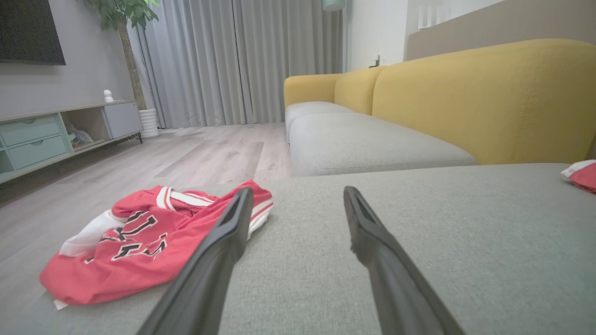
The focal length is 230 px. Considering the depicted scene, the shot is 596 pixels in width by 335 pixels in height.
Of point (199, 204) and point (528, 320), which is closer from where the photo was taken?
point (528, 320)

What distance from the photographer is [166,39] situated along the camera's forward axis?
3.238 metres

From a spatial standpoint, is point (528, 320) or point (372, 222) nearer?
point (372, 222)

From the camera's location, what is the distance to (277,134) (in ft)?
9.318

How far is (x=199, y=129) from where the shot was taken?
11.298ft

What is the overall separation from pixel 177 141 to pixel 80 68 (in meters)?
1.159

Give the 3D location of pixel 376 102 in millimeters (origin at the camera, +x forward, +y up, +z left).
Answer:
(1591, 529, -557)

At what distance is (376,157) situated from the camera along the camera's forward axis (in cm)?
70.2

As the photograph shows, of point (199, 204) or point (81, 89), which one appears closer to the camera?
point (199, 204)

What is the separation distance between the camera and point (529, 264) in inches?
9.07

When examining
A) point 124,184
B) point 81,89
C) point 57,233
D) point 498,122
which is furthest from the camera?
point 81,89

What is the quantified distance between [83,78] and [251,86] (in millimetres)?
2036

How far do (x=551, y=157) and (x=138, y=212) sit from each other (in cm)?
105.2

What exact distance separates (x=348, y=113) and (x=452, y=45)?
686 millimetres

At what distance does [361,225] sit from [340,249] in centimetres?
20.5

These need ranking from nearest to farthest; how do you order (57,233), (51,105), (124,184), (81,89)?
(57,233)
(124,184)
(51,105)
(81,89)

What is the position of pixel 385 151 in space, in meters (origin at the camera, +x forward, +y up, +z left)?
(0.727, 0.083, -0.282)

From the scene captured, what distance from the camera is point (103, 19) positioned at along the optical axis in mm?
2486

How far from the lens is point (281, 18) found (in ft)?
10.728

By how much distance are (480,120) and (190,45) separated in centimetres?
379.5

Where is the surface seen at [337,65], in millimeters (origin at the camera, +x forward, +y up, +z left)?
(3559, 1764, -632)

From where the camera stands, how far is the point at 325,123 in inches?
48.21

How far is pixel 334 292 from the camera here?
22.0cm
